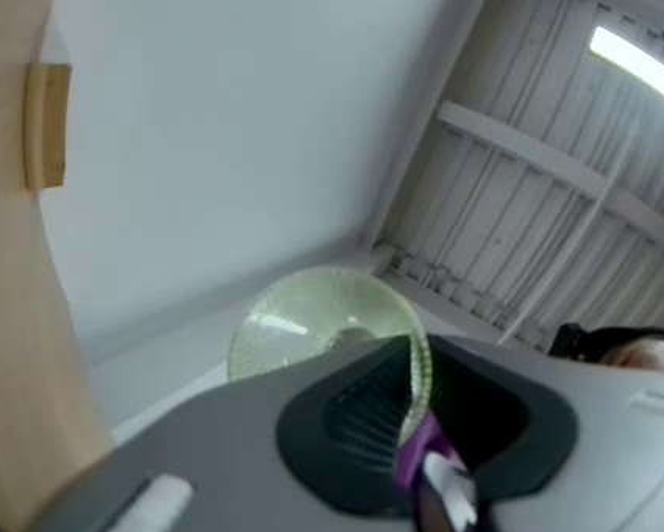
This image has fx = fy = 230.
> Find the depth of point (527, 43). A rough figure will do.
0.85 m.
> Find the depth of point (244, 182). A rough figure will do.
0.85 m.
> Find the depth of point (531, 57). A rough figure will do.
0.87 m.
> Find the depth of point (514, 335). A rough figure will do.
1.68 m.
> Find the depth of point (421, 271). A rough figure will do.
2.04 m.
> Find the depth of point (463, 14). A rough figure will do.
0.84 m.
